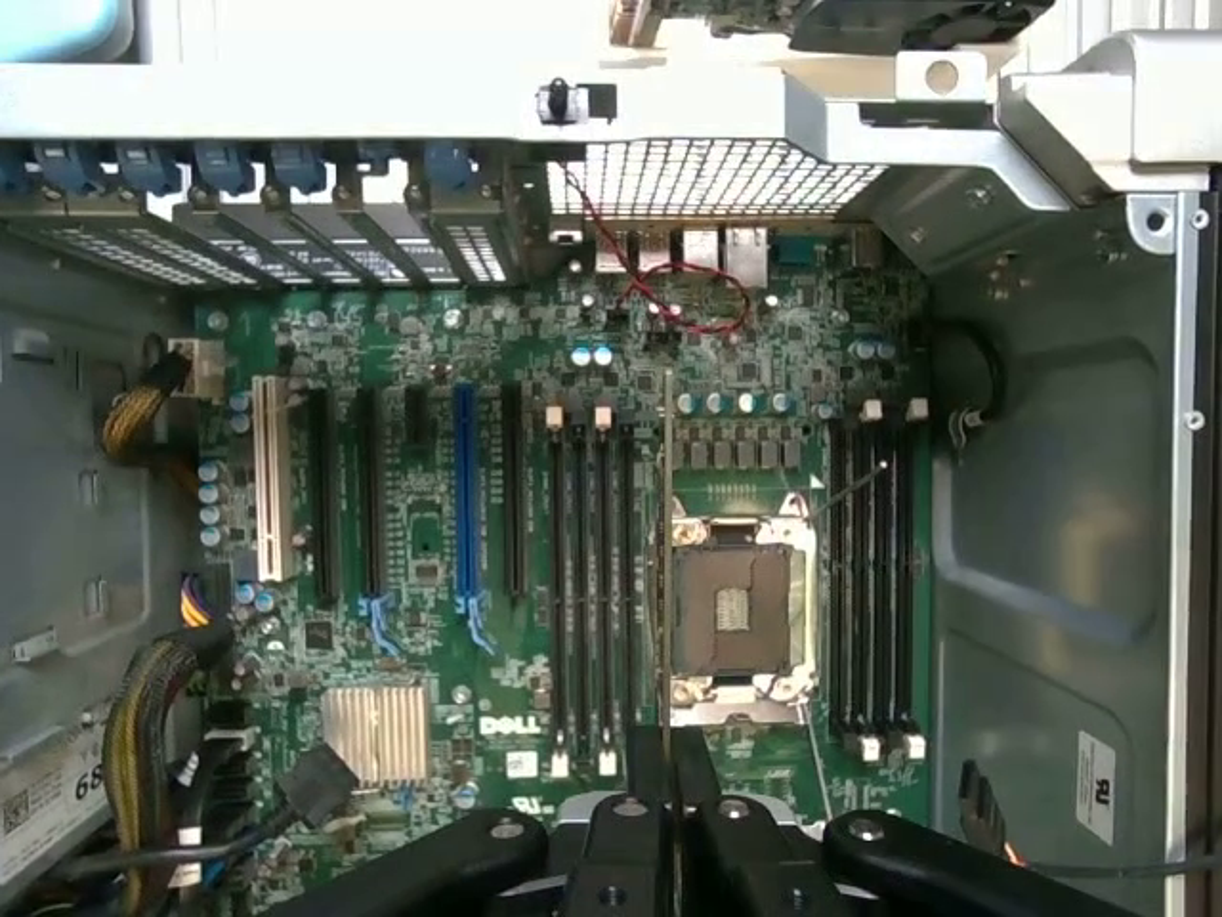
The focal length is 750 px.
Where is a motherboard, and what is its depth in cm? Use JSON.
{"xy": [516, 526], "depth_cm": 32.9}
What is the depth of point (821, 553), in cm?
33.9
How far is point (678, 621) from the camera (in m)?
0.34
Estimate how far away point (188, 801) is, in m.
0.29
